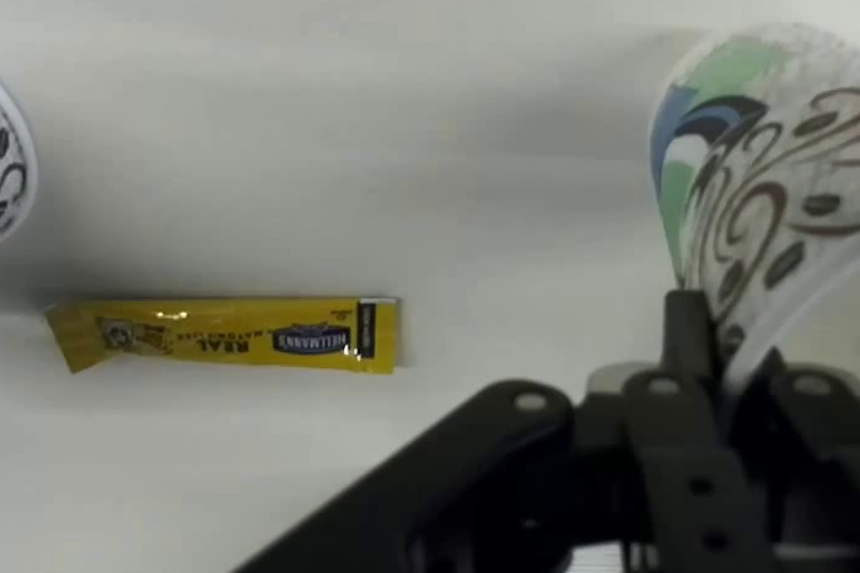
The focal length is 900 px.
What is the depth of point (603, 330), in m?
0.32
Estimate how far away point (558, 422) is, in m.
0.12
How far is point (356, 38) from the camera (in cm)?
24.5
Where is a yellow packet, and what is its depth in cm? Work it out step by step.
Location: (324, 334)
Edges: (54, 334), (397, 334)
Apparent size = 397 - 54 = 343 px
Real size ≈ 11.1 cm
Distance from the camera = focal length × real size / apparent size = 900 × 11.1 / 343 = 29.1 cm
